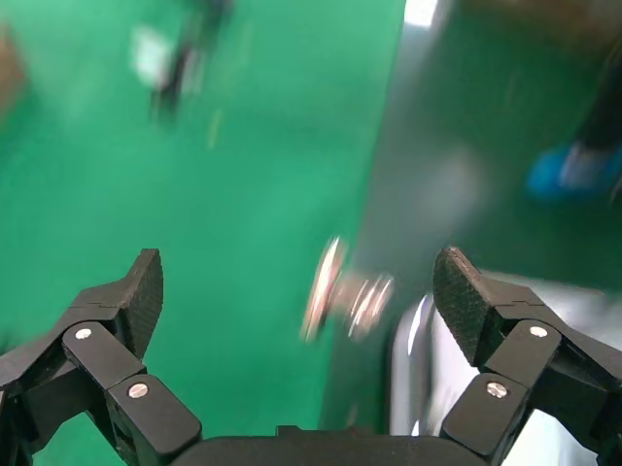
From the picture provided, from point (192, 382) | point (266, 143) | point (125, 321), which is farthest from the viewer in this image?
point (266, 143)

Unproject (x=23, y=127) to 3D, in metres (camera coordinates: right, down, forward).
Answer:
(-0.268, -0.099, 0.370)

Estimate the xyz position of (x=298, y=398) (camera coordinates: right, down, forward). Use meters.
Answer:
(-0.010, 0.130, 0.330)

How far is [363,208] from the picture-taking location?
404 mm

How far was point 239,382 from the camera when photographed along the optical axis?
32.5 centimetres

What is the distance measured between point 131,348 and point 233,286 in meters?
0.236

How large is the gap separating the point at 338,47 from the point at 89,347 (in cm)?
44.8

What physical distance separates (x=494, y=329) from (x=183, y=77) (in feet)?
1.294

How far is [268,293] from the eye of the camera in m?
0.355

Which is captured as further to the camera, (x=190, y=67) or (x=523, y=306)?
(x=190, y=67)

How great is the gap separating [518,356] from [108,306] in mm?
103

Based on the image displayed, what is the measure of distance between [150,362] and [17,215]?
0.572 ft

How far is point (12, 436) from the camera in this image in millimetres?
80

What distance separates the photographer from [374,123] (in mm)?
439

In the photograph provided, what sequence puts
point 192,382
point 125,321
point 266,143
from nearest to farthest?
point 125,321 → point 192,382 → point 266,143

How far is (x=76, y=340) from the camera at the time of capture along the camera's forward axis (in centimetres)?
9.6

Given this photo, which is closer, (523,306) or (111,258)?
(523,306)

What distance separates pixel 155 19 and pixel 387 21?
259 mm

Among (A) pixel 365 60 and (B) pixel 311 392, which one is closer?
(B) pixel 311 392

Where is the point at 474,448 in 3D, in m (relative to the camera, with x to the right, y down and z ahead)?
(0.027, 0.036, 0.072)

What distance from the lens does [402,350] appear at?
359 millimetres

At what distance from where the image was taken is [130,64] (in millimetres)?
414

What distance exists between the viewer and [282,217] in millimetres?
382
